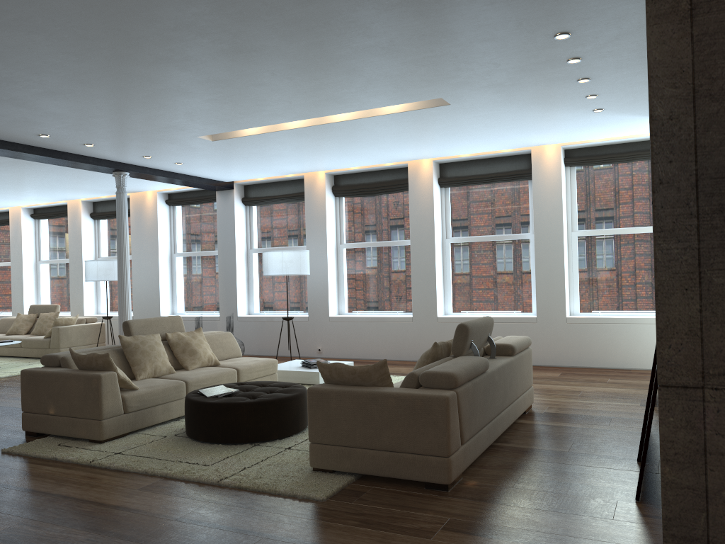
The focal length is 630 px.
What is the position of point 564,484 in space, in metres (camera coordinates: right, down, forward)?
(1.25, 1.31, 3.89)

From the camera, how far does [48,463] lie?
4.67 m

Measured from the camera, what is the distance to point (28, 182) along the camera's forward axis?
1019cm

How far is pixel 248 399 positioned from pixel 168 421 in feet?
3.97

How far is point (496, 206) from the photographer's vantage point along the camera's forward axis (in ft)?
30.5

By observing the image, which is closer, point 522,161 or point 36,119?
point 36,119

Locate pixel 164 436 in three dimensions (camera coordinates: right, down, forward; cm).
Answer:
(-167, 139, 530)

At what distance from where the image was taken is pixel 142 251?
11.9 meters

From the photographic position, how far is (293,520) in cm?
343

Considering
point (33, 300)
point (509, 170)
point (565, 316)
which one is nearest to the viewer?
point (565, 316)

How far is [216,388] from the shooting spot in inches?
214

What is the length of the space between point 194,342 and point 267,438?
7.00 feet

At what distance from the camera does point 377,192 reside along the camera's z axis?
10026mm

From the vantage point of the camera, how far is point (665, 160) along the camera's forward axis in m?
1.61

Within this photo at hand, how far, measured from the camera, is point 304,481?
4035 mm

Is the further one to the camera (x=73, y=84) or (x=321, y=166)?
(x=321, y=166)

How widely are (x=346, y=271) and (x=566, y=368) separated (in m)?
3.82

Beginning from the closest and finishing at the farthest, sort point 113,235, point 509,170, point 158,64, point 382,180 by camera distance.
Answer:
1. point 158,64
2. point 509,170
3. point 382,180
4. point 113,235

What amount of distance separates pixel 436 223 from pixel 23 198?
8.13 meters

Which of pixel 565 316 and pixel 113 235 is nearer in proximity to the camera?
pixel 565 316

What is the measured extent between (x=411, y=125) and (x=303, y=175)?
11.9ft

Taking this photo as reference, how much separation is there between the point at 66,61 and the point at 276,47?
1607 mm

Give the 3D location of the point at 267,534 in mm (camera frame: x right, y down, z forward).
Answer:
(-491, 1363, 3263)
